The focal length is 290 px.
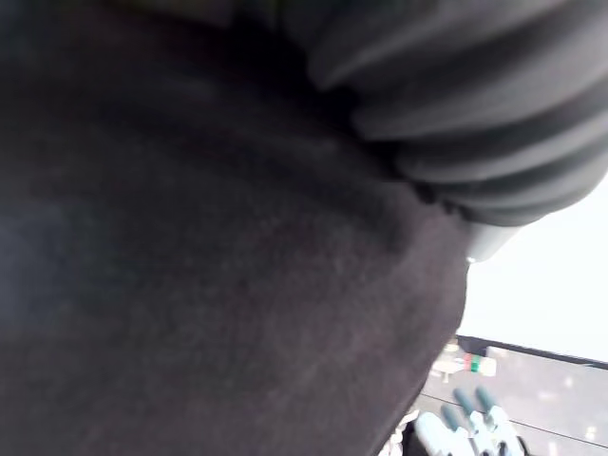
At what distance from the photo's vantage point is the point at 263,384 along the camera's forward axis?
0.065m

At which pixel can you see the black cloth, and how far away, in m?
(191, 286), 0.060 m

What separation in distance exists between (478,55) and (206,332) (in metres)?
0.071

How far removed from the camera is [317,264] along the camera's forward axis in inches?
2.75

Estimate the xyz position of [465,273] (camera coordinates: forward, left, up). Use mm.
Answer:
(96, -52, -12)

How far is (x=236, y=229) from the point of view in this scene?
63 mm

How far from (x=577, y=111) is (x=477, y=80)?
1.9 cm

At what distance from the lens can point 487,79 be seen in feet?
0.156

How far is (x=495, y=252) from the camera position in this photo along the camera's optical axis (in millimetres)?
98

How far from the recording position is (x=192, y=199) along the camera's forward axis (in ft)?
0.199

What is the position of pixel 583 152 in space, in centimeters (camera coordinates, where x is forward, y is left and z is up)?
(5.6, -5.3, 1.7)

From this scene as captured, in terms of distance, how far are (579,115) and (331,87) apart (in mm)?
46

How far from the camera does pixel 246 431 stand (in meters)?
0.063

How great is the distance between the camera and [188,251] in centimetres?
6.0

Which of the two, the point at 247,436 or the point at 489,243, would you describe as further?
the point at 489,243

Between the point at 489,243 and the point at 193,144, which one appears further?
the point at 489,243
